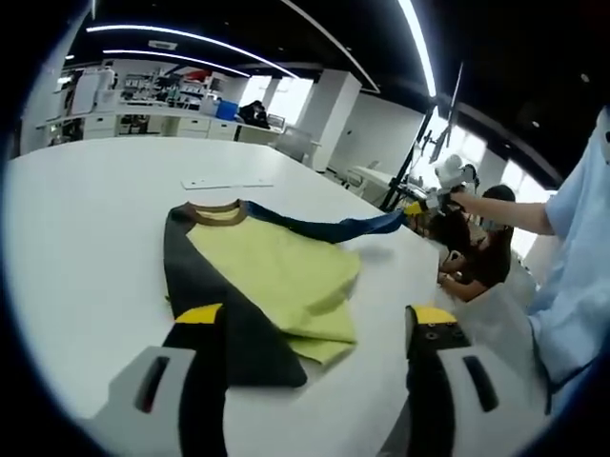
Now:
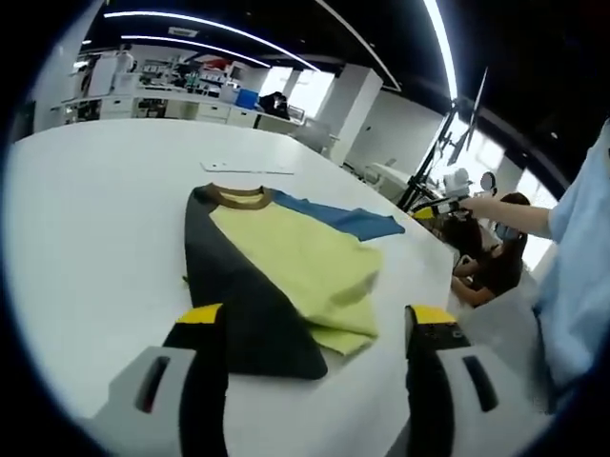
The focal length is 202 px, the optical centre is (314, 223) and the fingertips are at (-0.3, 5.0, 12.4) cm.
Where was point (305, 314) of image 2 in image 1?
[281, 326]
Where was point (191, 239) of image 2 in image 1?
[169, 259]
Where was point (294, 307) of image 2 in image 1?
[270, 320]
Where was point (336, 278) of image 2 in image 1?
[313, 287]
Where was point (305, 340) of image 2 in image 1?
[283, 350]
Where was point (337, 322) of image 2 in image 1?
[315, 331]
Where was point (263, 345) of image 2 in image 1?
[242, 357]
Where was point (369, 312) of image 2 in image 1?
[347, 319]
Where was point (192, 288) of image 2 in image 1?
[173, 306]
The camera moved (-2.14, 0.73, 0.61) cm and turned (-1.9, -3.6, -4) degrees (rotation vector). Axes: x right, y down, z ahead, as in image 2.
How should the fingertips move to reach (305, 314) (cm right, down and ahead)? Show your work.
In image 1: (281, 326)
Lens distortion: too large to triangulate
Depth by eye ≈ 19.1 cm
Right of the camera ≈ -0.9 cm
Down from the camera ≈ 9.3 cm
Offset = (right, down, depth) - fingertips = (-0.9, 9.3, 19.1) - (-0.3, 5.0, 12.4) = (-0.6, 4.3, 6.7) cm
Is that point where the fingertips would close? no
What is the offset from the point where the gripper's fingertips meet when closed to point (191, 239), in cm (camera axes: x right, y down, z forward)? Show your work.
In image 1: (169, 259)
Lens distortion: too large to triangulate
Depth by eye ≈ 19.3 cm
Right of the camera ≈ -13.7 cm
Down from the camera ≈ 1.7 cm
Offset = (right, down, depth) - fingertips = (-13.7, 1.7, 19.3) - (-0.3, 5.0, 12.4) = (-13.4, -3.3, 6.9) cm
Is that point where the fingertips would close? no
